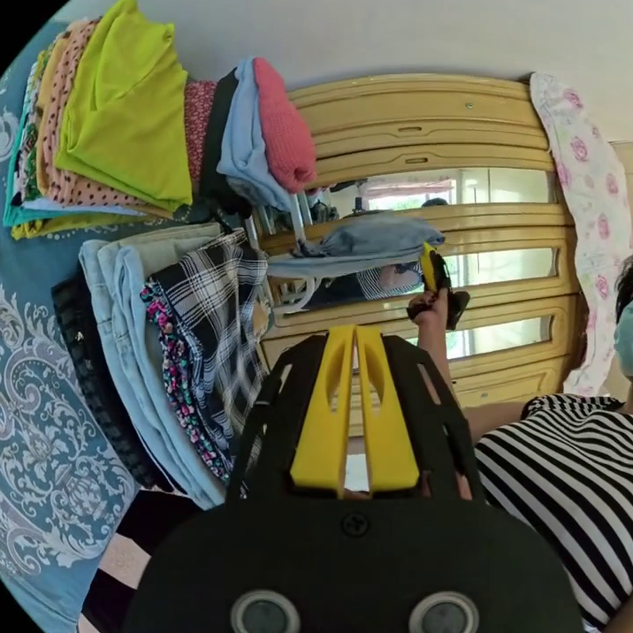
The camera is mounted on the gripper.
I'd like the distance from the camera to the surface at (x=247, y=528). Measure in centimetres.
4.4 centimetres
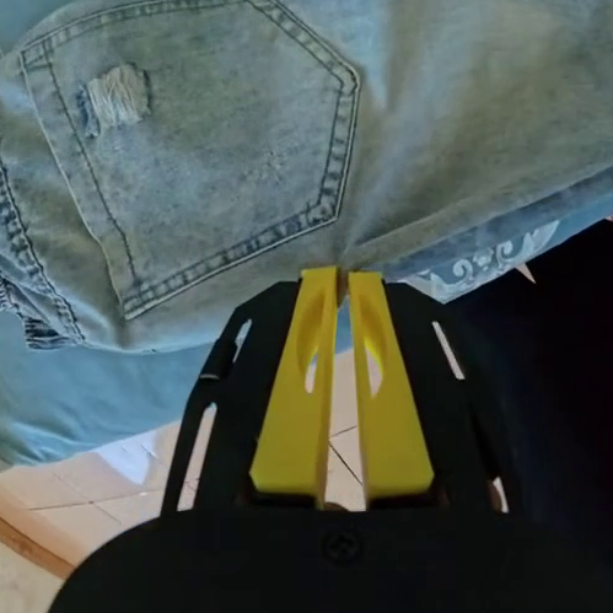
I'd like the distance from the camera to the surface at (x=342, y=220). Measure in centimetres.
22.7 centimetres
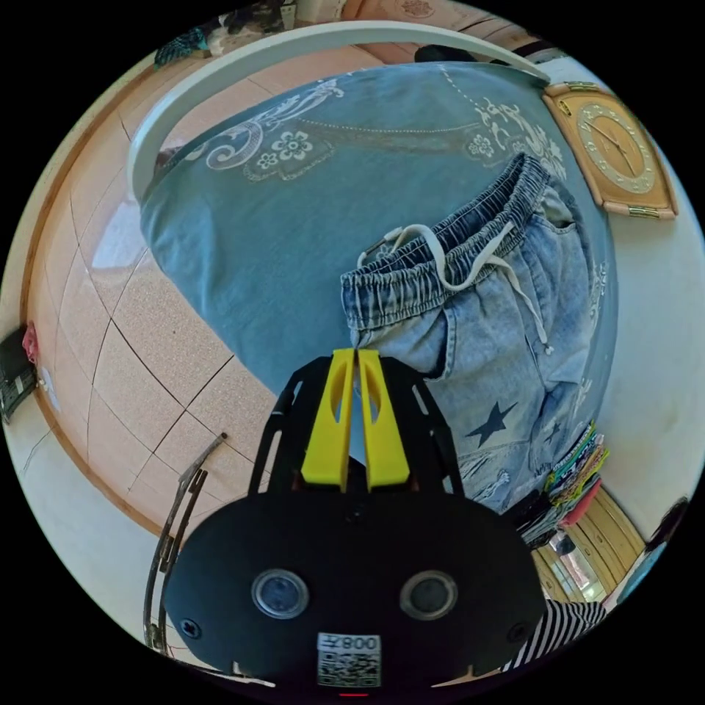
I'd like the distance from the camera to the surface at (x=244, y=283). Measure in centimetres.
16.4 centimetres
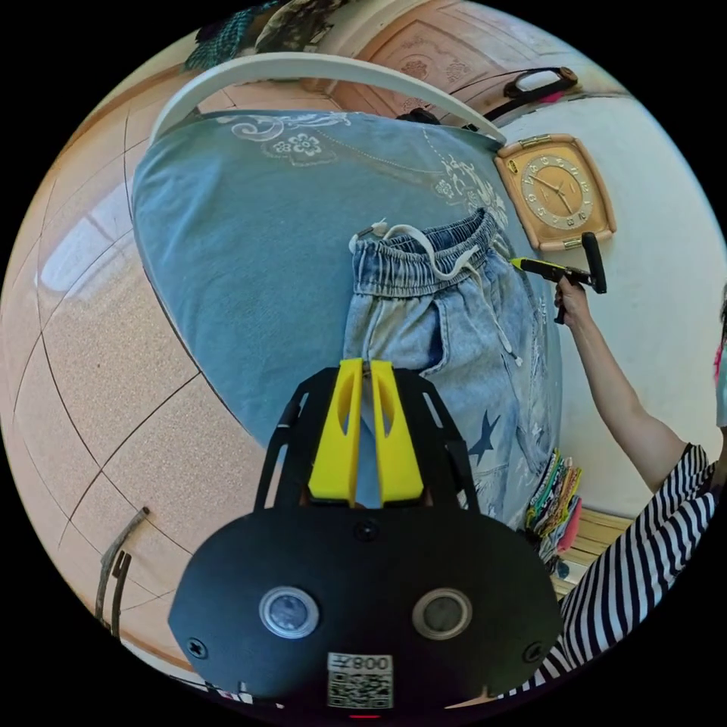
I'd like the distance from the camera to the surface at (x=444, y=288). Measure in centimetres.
22.2 centimetres
